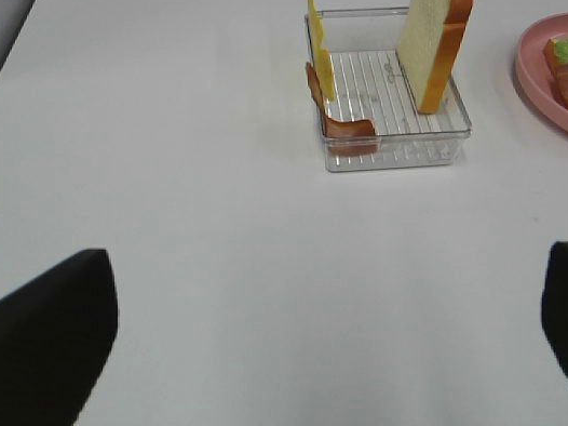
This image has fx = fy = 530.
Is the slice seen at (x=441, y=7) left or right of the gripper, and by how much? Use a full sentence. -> The lateral move that lines the hand up with the slice seen at (x=441, y=7) is 10.5 centimetres to the right.
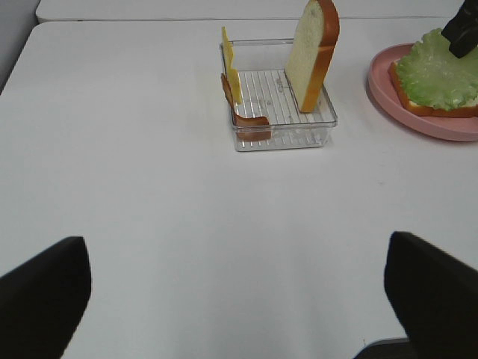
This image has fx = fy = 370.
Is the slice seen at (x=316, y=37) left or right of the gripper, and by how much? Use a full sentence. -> The lateral move that lines the hand up with the slice seen at (x=316, y=37) is 10.5 centimetres to the right.
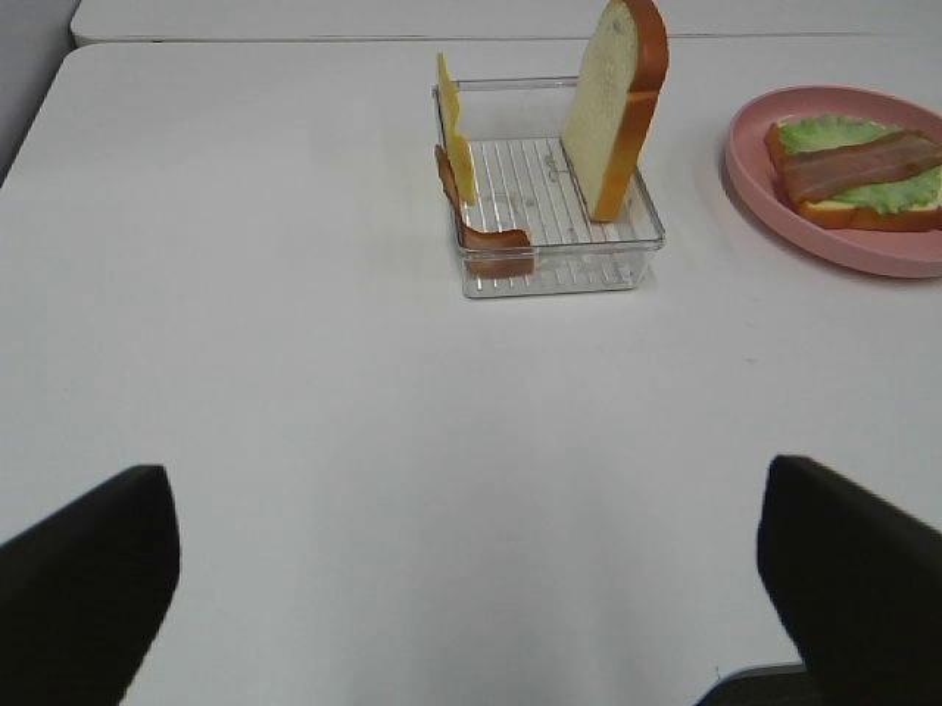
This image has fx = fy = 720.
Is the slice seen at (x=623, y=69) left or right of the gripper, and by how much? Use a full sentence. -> The lateral move that lines the hand up with the slice seen at (x=623, y=69) is 10.5 centimetres to the right.
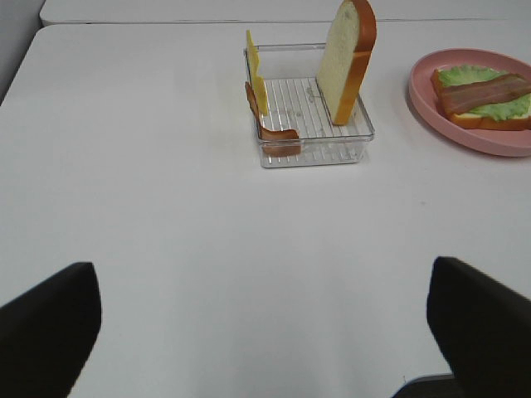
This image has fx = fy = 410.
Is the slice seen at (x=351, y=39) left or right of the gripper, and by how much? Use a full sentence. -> The lateral move that lines the hand up with the slice seen at (x=351, y=39) is 10.5 centimetres to the right.
